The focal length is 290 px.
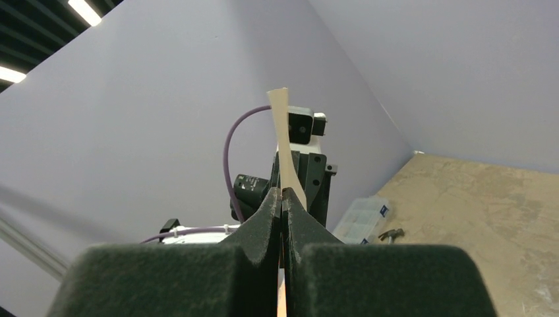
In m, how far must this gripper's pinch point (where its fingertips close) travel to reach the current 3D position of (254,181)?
0.280

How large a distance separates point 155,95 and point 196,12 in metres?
0.264

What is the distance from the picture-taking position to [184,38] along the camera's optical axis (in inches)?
31.92

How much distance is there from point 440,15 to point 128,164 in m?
0.851

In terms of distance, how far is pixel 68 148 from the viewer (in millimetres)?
786

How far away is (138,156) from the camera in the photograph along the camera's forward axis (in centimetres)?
82.5

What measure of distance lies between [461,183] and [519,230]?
0.205 m

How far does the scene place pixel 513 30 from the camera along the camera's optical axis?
0.459m

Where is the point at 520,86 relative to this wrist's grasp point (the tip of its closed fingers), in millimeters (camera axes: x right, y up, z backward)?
(431, 165, -366)

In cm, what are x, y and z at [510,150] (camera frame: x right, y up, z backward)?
(50.9, 2.6, -63.8)

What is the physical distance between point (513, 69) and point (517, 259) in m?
0.339

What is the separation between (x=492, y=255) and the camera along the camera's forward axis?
21.09 inches

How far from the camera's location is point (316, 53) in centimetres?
89.7

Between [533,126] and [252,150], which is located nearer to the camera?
[533,126]

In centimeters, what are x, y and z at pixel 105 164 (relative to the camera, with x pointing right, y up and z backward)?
(-51.2, -0.5, -80.9)

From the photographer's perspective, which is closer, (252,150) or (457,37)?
(457,37)

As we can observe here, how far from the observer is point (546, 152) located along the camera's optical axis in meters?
0.563

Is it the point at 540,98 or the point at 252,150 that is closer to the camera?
the point at 540,98

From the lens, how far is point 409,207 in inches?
31.20

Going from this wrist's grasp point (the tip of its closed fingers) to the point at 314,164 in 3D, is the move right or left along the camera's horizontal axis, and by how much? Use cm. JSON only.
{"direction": "right", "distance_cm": 3.7}

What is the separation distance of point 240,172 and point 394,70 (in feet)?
1.747

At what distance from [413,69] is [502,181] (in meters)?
0.334

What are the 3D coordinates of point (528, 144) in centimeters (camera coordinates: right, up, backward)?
(50.8, 3.6, -58.9)

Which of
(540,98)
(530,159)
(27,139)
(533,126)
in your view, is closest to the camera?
(540,98)

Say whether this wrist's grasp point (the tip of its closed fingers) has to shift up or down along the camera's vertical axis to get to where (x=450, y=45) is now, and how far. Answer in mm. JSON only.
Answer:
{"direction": "up", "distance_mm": 263}

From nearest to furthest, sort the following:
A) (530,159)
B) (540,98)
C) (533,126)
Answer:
1. (540,98)
2. (533,126)
3. (530,159)

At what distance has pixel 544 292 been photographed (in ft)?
1.442
